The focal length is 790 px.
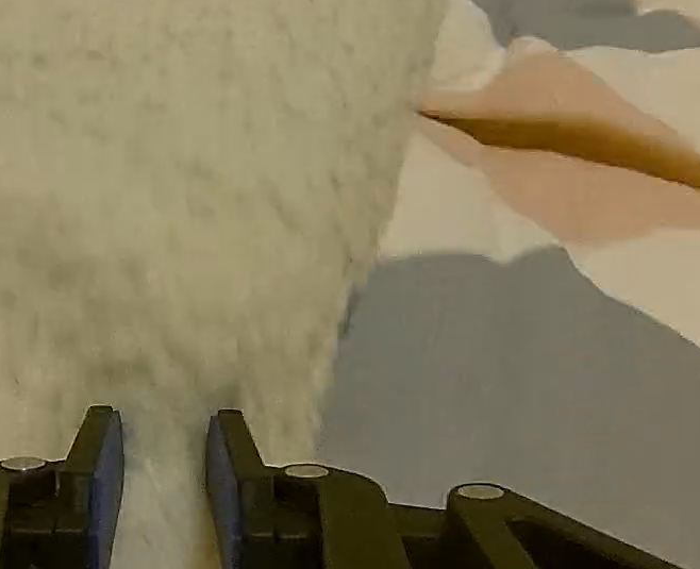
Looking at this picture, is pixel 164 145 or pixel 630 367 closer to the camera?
pixel 164 145

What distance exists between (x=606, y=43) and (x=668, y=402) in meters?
0.200

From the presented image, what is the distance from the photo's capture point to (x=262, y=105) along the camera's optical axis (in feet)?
0.686

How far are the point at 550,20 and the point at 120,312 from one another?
274 mm

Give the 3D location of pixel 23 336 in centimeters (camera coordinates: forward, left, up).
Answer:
(15.0, 6.5, -1.1)

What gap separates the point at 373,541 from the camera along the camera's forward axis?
0.084 metres

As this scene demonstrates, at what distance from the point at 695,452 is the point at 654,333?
4.3 centimetres

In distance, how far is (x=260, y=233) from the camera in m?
0.188

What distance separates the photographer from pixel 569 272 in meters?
0.250

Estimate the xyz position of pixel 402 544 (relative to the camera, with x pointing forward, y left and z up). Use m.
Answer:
(0.084, -0.007, -0.028)

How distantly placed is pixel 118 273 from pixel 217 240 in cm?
2.6

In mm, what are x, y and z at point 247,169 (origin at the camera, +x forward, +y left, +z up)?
(195, 25, 28)

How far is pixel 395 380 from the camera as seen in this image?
193 millimetres

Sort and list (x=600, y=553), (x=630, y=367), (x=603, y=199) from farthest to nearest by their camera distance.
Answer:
(x=603, y=199), (x=630, y=367), (x=600, y=553)

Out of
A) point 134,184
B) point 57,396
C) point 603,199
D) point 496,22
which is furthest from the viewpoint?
point 496,22

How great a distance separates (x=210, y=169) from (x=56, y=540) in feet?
0.394

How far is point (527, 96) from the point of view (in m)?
0.308

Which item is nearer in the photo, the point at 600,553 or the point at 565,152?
the point at 600,553

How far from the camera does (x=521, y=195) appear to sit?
272 mm

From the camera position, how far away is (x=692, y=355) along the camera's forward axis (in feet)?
0.774

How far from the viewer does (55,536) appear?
0.286 ft

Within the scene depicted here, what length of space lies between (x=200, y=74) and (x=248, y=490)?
0.451ft
